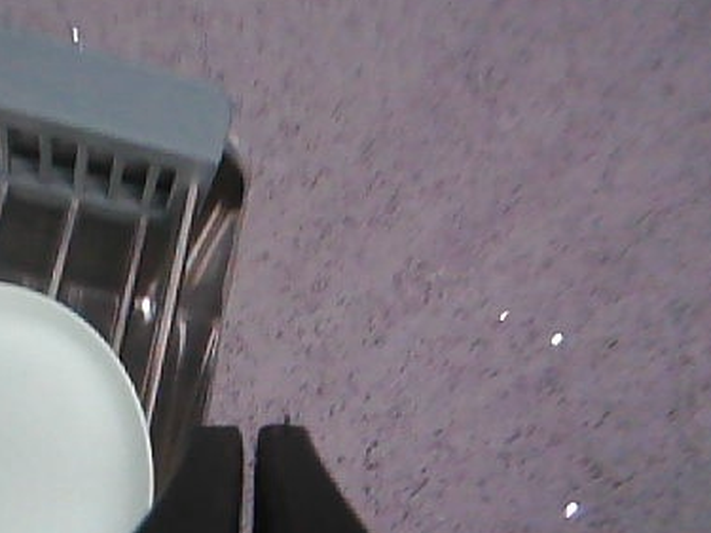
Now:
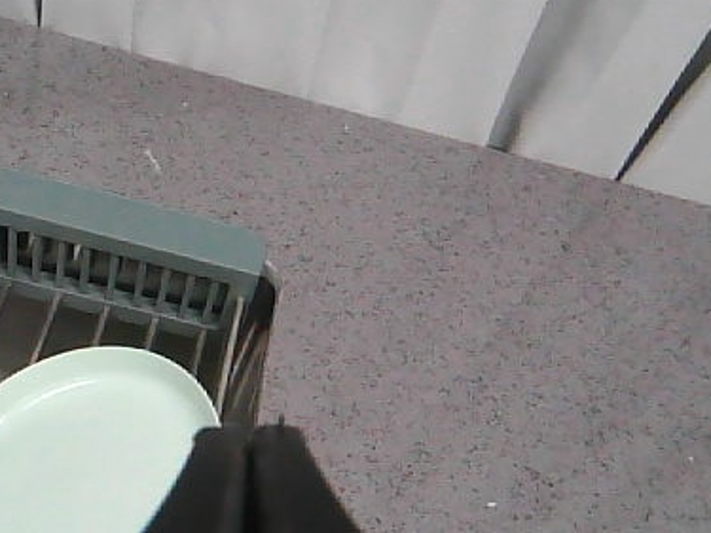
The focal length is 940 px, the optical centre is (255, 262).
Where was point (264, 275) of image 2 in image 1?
[228, 157]
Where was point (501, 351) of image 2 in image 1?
[565, 271]
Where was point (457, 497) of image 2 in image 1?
[491, 511]
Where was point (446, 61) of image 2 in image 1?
out of view
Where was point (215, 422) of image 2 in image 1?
[148, 432]
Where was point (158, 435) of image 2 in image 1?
[70, 422]
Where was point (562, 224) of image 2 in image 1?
[666, 50]
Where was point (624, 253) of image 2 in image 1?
out of view
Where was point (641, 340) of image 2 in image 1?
out of view
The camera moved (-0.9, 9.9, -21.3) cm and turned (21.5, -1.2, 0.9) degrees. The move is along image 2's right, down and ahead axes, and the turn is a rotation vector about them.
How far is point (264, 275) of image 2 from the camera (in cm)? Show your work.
In image 1: (228, 157)
Lens distortion: small
Corrected for the turn = (228, 157) rotated by (-21.5, 1.2, -0.9) degrees = (249, 516)
Disparity in y = 516 - 275 = 241 px
Pixels from centre = 516 - 262 = 254 px
Depth = (focal length * move down - pixels from centre * move ahead) / disparity = (940 * 9.9 - 254 * (-21.3)) / 241 = (9306 - (-5410.2)) / 241 = 14716.2 / 241 = 61.1 cm
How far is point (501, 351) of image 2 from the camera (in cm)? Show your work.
In image 1: (565, 271)
Lens distortion: small
Corrected for the turn = (565, 271) rotated by (-21.5, 1.2, -0.9) degrees = (615, 639)
Disparity in y = 639 - 351 = 288 px
Pixels from centre = 639 - 262 = 377 px
Depth = (focal length * move down - pixels from centre * move ahead) / disparity = (940 * 9.9 - 377 * (-21.3)) / 288 = (9306 - (-8030.1)) / 288 = 17336.1 / 288 = 60.2 cm
